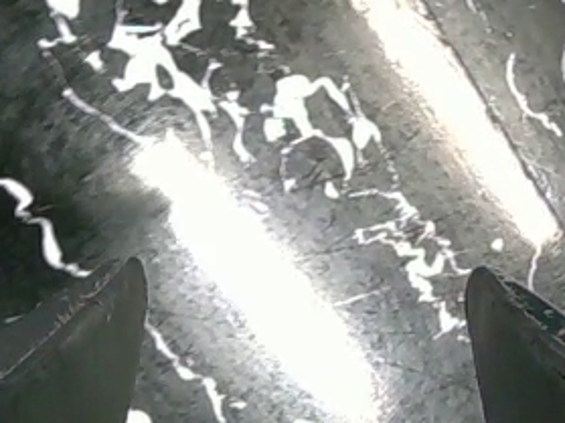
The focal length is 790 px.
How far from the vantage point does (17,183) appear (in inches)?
9.70

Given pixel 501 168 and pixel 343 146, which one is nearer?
pixel 343 146

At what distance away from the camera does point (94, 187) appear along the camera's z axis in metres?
0.255

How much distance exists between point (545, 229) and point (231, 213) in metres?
0.133

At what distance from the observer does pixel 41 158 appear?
0.248 meters

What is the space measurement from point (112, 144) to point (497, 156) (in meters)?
0.148

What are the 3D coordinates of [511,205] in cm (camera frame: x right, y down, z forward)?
(9.1, -0.3, 31.1)

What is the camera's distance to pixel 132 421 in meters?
0.265

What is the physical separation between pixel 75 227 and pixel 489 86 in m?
0.163

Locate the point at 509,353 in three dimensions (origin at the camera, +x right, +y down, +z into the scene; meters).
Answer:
(0.036, 0.022, 0.123)

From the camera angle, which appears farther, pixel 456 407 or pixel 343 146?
pixel 456 407

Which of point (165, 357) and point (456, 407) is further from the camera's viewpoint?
point (456, 407)

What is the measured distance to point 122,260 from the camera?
26.0 centimetres

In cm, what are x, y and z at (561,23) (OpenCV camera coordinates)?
(11.3, -7.6, 31.3)

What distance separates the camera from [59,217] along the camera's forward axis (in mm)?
252

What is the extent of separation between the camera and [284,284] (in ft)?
0.919

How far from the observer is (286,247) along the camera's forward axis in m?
0.279

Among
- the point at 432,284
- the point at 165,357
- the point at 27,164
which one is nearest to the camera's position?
the point at 27,164

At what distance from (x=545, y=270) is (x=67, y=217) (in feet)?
0.621

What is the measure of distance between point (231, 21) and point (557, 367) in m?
0.193

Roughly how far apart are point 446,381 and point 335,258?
7.0cm

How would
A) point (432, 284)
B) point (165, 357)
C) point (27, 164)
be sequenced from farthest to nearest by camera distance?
point (432, 284)
point (165, 357)
point (27, 164)

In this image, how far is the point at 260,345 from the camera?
27.9cm
